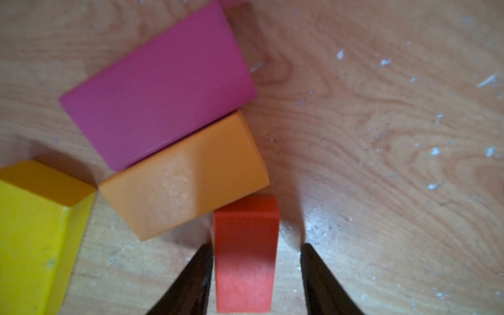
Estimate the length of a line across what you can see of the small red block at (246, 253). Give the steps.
Real size ≈ 2.8 cm
Edge pixels: (214, 254), (276, 253)
Size in pixels = √((276 − 214)² + (254 − 253)²) = 62 px
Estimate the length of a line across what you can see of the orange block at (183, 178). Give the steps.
Real size ≈ 2.8 cm
Edge pixels: (168, 147), (202, 214)
Size in pixels = √((202 − 168)² + (214 − 147)²) = 75 px
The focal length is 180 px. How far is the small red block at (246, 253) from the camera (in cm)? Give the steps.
Depth = focal length × real size ÷ size in pixels = 180 × 2.8 ÷ 62 = 8.1 cm
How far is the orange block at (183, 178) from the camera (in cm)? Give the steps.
Depth = focal length × real size ÷ size in pixels = 180 × 2.8 ÷ 75 = 6.7 cm
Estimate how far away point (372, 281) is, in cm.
10.7
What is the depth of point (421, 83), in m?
0.073
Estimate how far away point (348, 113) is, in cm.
7.6
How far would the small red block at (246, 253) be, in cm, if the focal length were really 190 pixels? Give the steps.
Depth = focal length × real size ÷ size in pixels = 190 × 2.8 ÷ 62 = 8.6 cm
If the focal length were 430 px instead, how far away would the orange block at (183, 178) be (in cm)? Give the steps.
Depth = focal length × real size ÷ size in pixels = 430 × 2.8 ÷ 75 = 16.1 cm
